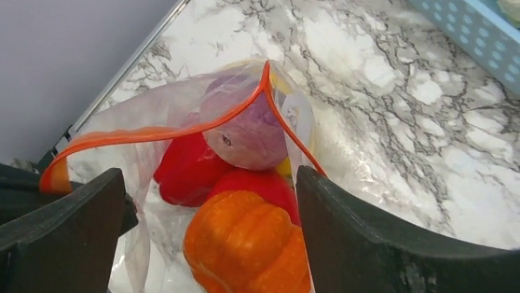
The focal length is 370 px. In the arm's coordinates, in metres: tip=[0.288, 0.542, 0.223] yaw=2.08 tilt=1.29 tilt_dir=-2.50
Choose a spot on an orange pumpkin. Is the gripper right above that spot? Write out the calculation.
Orange pumpkin: pixel (250, 262)
Spot straight below the gripper: (272, 207)
Offset right in the picture ≈ -0.008 m
Offset up in the picture ≈ -0.031 m
Picture right, in the arm's axes = (cos(yaw), sin(yaw)) = (cos(2.08), sin(2.08)) = (-0.487, 0.873)
Picture up, in the arm's axes = (-sin(yaw), cos(yaw)) = (-0.873, -0.487)
Move = offset right × picture right + offset up × picture up = -0.008 × (-0.487, 0.873) + (-0.031) × (-0.873, -0.487) = (0.031, 0.008) m
Goal = tip + move = (0.288, 0.542) + (0.031, 0.008) = (0.319, 0.550) m
Length of the move = √(0.031² + 0.008²) = 0.032 m
Lined up (within 0.02 m)? 0.032 ≥ 0.02, so no
